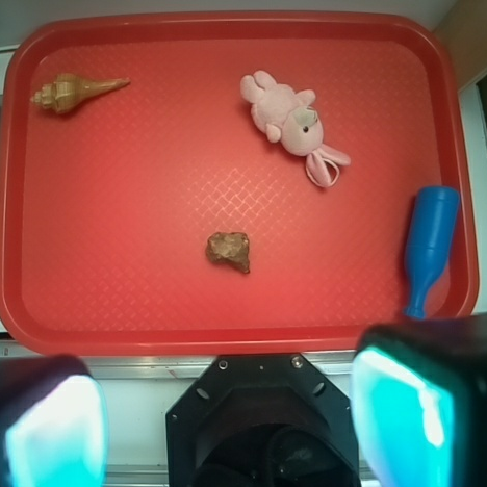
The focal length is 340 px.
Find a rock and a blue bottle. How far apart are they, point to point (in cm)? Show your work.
Rock: at (229, 251), depth ≈ 28.5 cm
Blue bottle: at (430, 248), depth ≈ 27.6 cm
Difference across the image ≈ 16.5 cm
Depth difference = 28.5 - 27.6 = 0.9 cm
Distance = √(difference across the image² + depth difference²) = √(16.5² + 0.9²) = 16.5 cm
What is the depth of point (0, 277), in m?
0.280
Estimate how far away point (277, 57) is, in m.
0.317
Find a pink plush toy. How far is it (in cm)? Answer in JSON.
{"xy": [290, 123], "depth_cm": 28.4}
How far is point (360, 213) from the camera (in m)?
0.307
